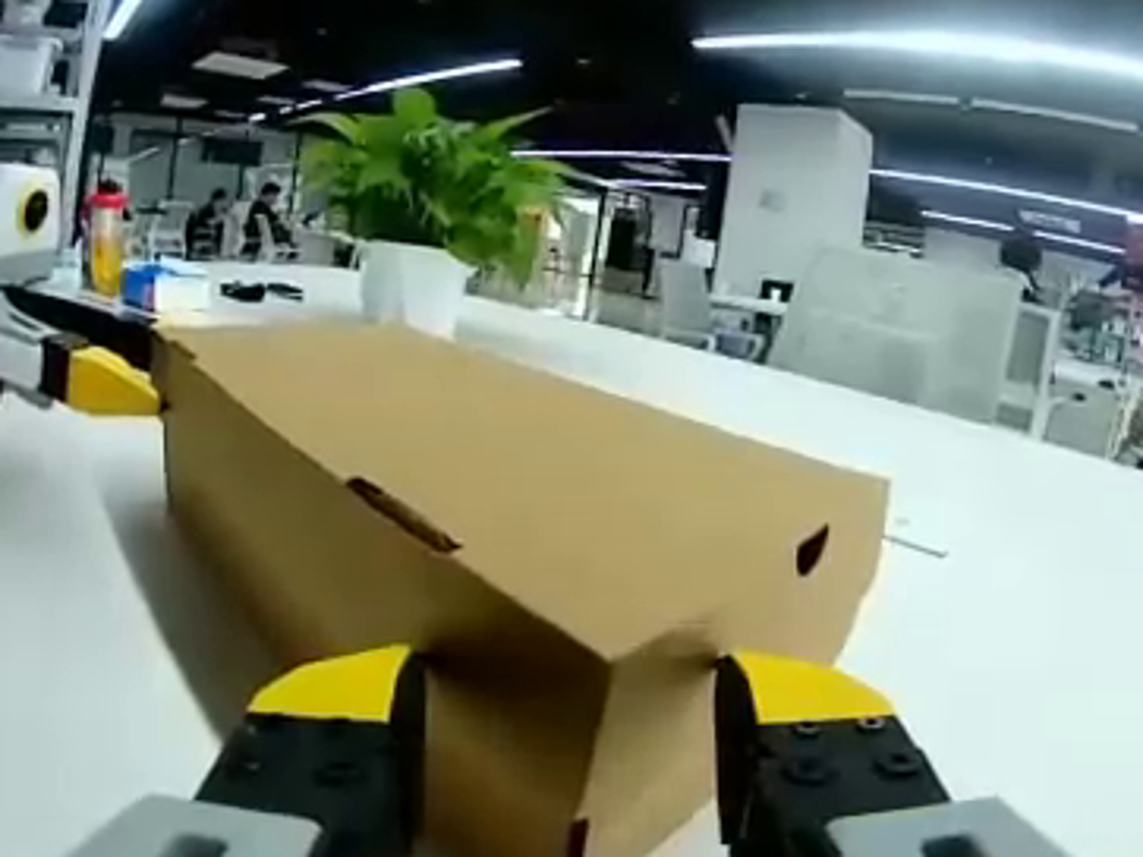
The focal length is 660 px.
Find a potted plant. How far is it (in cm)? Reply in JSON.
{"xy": [439, 196], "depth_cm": 79.9}
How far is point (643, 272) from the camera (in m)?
5.287
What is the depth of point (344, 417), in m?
0.195
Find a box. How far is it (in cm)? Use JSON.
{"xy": [571, 543], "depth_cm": 13.2}
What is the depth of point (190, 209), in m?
4.952
